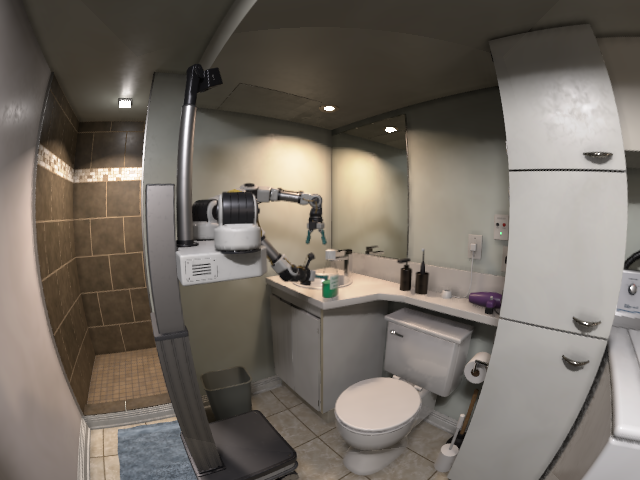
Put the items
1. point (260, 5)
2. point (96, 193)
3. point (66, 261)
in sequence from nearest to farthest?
point (260, 5)
point (66, 261)
point (96, 193)

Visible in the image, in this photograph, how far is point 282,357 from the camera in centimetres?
163.5

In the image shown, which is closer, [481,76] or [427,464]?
[481,76]

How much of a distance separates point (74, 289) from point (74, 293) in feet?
0.110

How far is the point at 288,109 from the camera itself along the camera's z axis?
57.72 inches

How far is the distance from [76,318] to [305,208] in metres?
1.924

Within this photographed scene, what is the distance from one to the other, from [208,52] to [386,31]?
790 millimetres

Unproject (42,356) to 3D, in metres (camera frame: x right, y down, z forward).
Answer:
(-1.316, 0.553, 0.708)

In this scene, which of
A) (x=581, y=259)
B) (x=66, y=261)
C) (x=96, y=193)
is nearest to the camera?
(x=581, y=259)

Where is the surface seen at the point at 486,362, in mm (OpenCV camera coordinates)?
(680, 500, 883)

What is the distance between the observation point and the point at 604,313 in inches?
16.97

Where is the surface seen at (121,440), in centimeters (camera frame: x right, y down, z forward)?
(-114.5, 115.6, 95.3)

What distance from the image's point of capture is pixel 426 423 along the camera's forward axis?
4.274 feet

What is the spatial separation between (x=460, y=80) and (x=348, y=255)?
117.9 centimetres

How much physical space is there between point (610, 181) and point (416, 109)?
1.101m

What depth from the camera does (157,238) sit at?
658mm

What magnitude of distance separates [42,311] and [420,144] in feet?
7.262

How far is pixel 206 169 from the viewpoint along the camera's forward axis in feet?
4.580

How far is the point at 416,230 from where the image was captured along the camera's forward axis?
1.409 meters

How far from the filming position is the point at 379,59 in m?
0.892

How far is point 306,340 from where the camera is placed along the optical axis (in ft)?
4.546

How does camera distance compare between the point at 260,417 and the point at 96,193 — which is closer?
the point at 260,417

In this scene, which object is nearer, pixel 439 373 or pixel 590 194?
pixel 590 194
